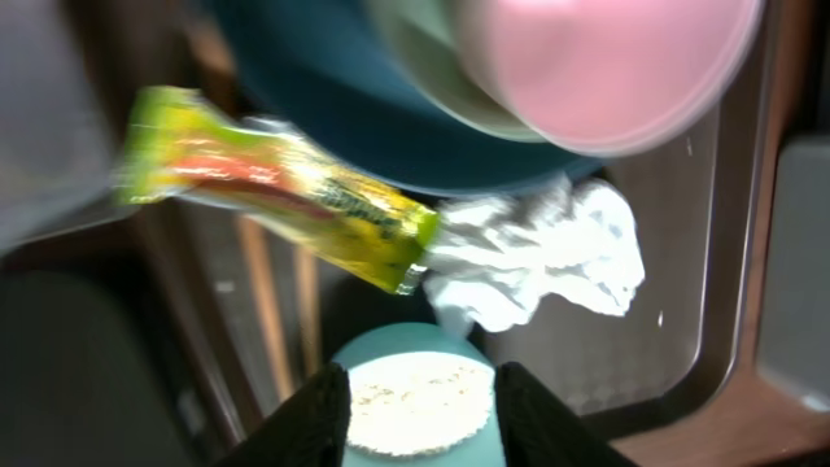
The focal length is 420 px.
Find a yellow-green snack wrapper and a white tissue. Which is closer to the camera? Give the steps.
Yellow-green snack wrapper: pixel (205, 161), depth ~ 18.0 cm
White tissue: pixel (523, 248), depth ~ 20.8 cm
Comparison: 18.0 < 20.8
Closer to the camera: yellow-green snack wrapper
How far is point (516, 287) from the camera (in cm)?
21.7
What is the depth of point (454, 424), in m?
0.255
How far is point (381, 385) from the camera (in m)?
0.237
